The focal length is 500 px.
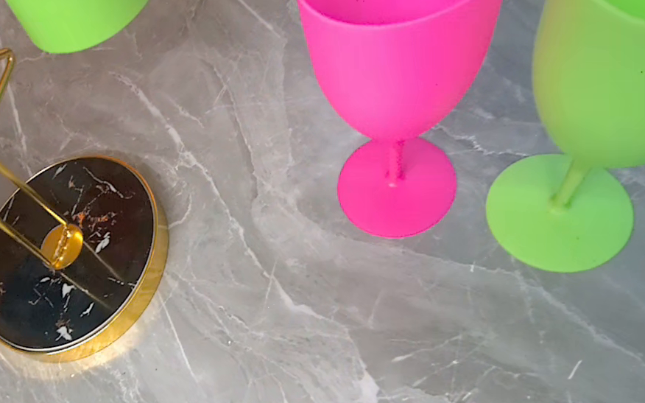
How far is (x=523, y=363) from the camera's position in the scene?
292mm

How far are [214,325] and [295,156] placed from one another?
5.21 inches

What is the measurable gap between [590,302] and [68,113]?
16.48 inches

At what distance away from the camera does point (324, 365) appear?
299 millimetres

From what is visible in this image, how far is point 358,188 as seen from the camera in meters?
0.355

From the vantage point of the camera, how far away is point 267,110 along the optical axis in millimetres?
402

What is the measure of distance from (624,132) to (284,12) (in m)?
0.307

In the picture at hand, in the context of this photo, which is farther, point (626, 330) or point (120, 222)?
point (120, 222)

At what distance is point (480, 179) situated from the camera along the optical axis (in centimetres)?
35.2

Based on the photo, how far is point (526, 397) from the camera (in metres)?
0.284

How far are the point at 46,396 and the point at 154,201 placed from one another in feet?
0.492

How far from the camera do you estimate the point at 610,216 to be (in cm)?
32.8

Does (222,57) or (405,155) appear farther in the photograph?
(222,57)

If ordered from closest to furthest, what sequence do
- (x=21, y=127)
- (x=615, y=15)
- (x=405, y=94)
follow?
1. (x=615, y=15)
2. (x=405, y=94)
3. (x=21, y=127)

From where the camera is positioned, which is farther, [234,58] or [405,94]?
[234,58]

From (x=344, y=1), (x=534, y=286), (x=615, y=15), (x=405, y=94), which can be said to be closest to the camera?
(x=615, y=15)

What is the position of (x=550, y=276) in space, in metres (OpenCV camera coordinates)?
(0.125, 0.043, 0.316)

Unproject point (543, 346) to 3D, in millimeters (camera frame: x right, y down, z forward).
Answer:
(116, 76, 296)

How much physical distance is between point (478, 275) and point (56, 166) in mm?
319

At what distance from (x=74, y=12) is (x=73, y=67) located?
262mm

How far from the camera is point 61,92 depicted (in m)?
0.445

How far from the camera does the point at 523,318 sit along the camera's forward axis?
1.000 feet

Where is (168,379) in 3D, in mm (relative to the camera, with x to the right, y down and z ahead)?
(-100, 108, 301)
